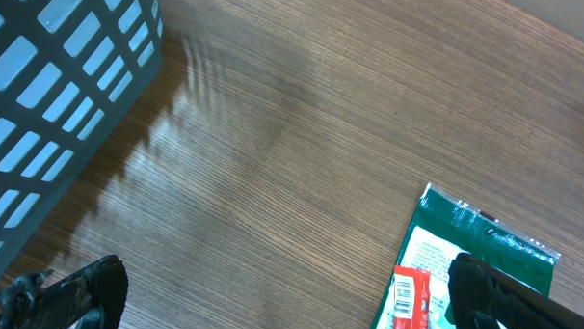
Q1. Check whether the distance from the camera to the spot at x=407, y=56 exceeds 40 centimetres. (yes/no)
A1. no

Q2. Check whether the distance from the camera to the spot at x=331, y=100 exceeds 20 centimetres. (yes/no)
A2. yes

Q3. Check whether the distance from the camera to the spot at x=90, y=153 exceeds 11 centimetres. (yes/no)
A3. yes

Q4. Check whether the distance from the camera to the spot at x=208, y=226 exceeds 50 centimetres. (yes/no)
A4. no

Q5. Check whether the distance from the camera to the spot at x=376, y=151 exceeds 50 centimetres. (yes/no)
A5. no

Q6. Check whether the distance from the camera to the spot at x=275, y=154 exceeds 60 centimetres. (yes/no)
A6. no

